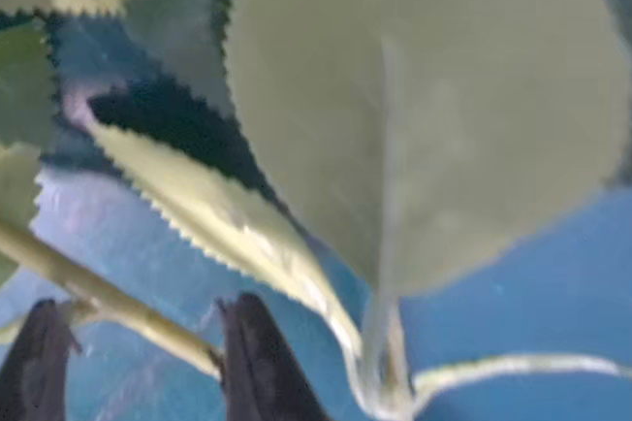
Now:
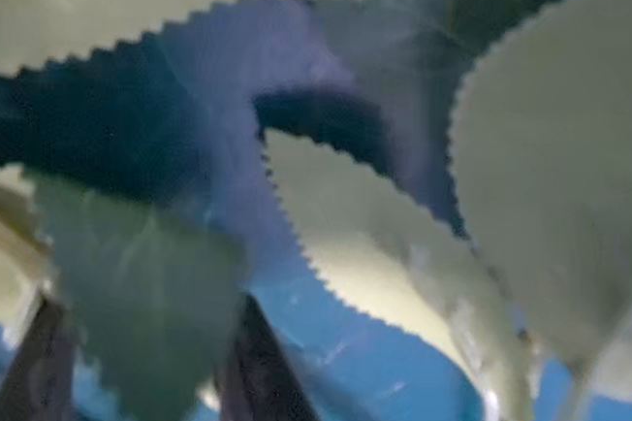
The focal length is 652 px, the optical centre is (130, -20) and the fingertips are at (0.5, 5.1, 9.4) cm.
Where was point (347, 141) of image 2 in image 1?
[164, 131]
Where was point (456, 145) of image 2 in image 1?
[236, 104]
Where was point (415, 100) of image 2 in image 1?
[215, 76]
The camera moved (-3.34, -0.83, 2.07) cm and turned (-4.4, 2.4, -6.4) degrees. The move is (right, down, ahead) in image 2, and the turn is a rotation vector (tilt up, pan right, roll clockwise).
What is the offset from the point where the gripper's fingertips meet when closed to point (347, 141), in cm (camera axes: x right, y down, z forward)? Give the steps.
Match in image 1: (164, 131)
Lens distortion: small
Corrected for the turn = (164, 131) rotated by (4.4, -2.4, 6.4) degrees = (122, 80)
Disparity in x = 122 - 347 = -225 px
Pixels from centre = 122 - 130 = -8 px
Depth = (focal length * move right - pixels from centre * move ahead) / disparity = (652 * (-3.34) - (-8) * 2.07) / (-225) = (-2177.68 - (-16.56)) / (-225) = -2161.12 / (-225) = 9.6 cm
Right of the camera: about 3.2 cm
Down from the camera: about 2.2 cm
From the fingertips = (right, down, depth) - fingertips = (3.2, 2.2, 9.6) - (0.5, 5.1, 9.4) = (2.7, -2.9, 0.2) cm
If I closed now, would that point be between the fingertips? no
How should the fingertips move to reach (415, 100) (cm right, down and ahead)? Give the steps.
Match in image 1: (215, 76)
Lens distortion: small
Corrected for the turn = (215, 76) rotated by (4.4, -2.4, 6.4) degrees = (178, 32)
Disparity in x = 178 - 415 = -237 px
Pixels from centre = 178 - 130 = 48 px
Depth = (focal length * move right - pixels from centre * move ahead) / disparity = (652 * (-3.34) - 48 * 2.07) / (-237) = (-2177.68 - 99.36) / (-237) = -2277.04 / (-237) = 9.6 cm
Right of the camera = (x - centre x) * depth / focal length = (415 - 130) * 9.6 / 652 = 4.2 cm
Down from the camera = (y - centre y) * depth / focal length = (100 - (-20)) * 9.6 / 652 = 1.8 cm
From the fingertips = (right, down, depth) - fingertips = (4.2, 1.8, 9.6) - (0.5, 5.1, 9.4) = (3.7, -3.3, 0.2) cm
If I closed now, would that point be between the fingertips? no
